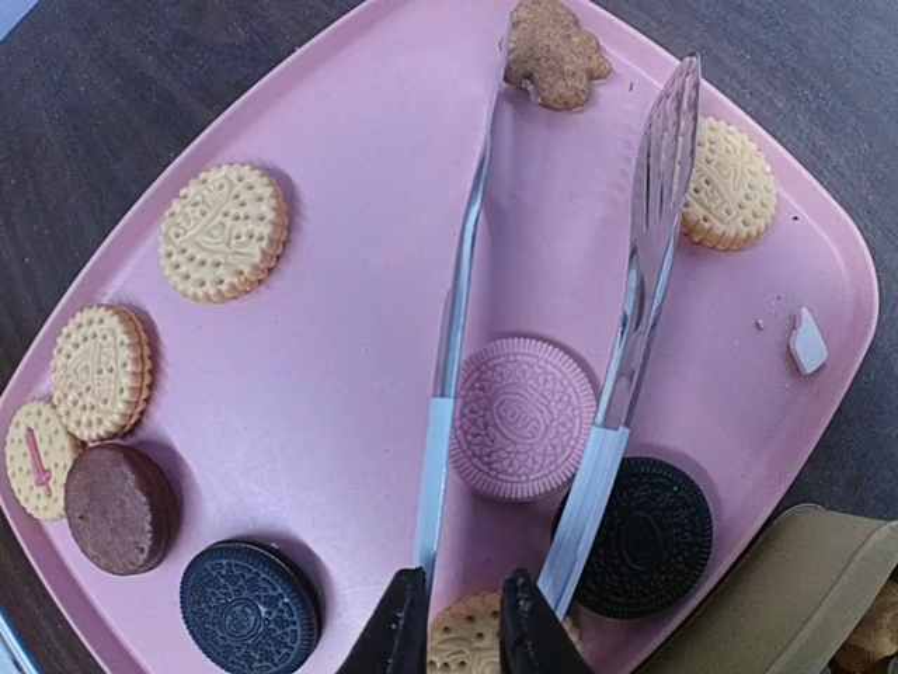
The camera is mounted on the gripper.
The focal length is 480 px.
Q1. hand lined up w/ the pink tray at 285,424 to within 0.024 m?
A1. no

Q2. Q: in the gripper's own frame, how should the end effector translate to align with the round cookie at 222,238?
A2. That's 0.076 m to the left and 0.060 m up.

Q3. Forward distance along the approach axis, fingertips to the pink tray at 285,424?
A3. Close to 0.050 m.

